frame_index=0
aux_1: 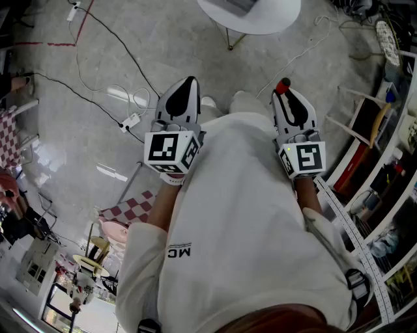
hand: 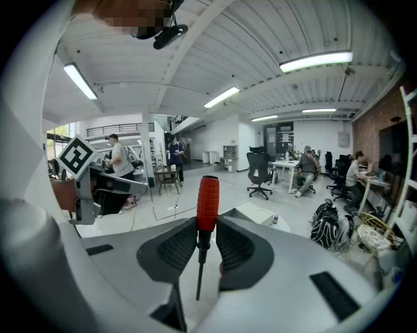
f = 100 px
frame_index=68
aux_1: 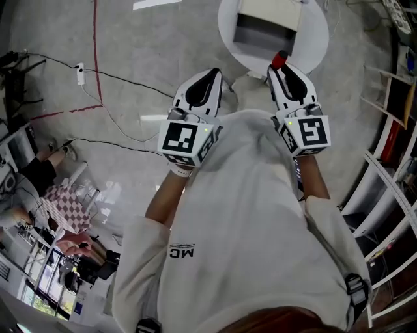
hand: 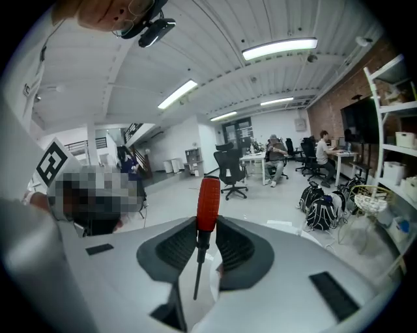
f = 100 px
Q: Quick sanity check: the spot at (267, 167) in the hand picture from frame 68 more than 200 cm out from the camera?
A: Yep
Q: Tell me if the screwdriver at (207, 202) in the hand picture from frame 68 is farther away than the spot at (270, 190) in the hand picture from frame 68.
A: Nope
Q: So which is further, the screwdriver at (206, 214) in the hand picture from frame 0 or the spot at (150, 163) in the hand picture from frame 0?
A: I'd go with the spot at (150, 163) in the hand picture from frame 0.
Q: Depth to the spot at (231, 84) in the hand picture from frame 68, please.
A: Its depth is about 212 cm.
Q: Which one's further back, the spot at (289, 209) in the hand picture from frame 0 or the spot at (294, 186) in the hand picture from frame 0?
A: It would be the spot at (294, 186) in the hand picture from frame 0.
